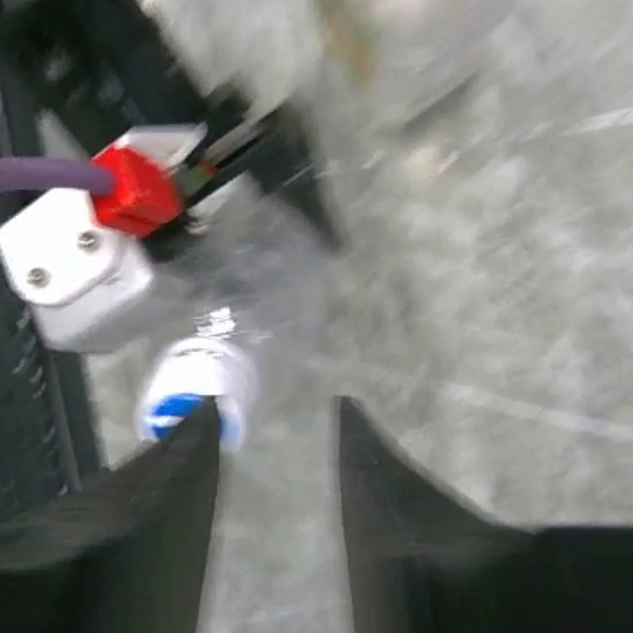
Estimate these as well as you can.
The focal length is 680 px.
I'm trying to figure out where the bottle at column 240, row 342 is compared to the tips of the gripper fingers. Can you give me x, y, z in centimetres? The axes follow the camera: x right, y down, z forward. (-1.4, -1.4, 6.7)
